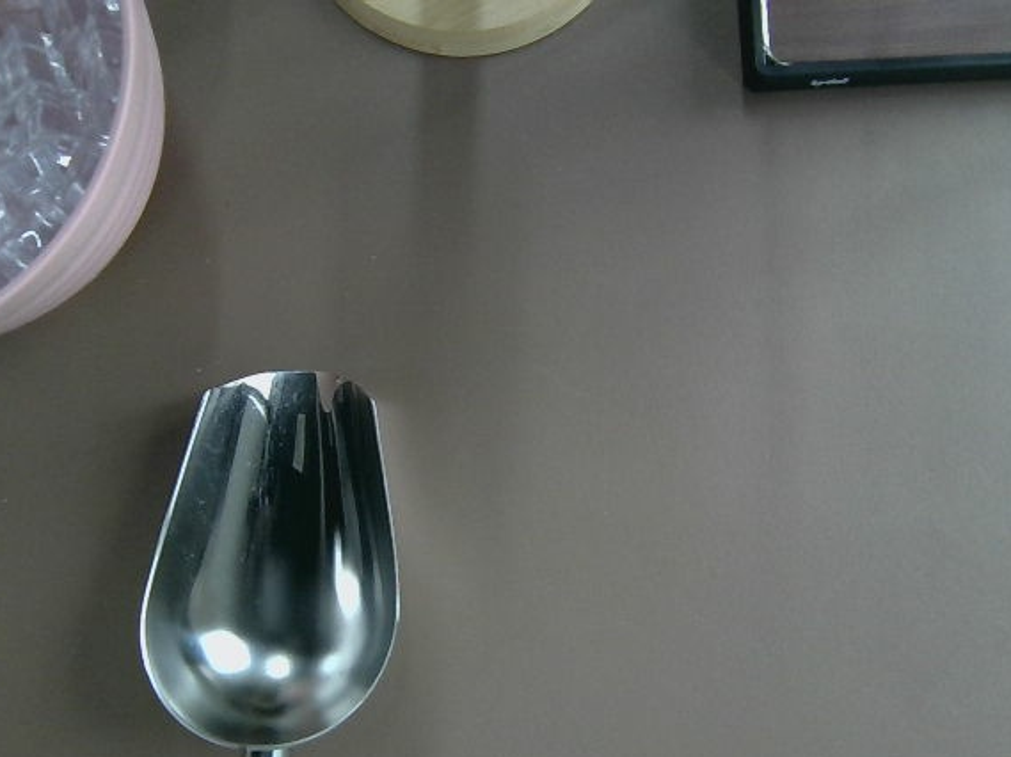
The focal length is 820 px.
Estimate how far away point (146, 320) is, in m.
0.35
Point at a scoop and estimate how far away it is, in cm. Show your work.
Location: (272, 603)
Endpoints: (150, 578), (391, 641)
Apparent size = √((391 - 150)² + (641 - 578)²) = 249 px
Actual size ≈ 9.6 cm
Depth = focal length · actual size / apparent size = 820 · 9.6 / 249 = 31.6 cm
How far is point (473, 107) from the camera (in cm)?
35.8
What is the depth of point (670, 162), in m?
0.36
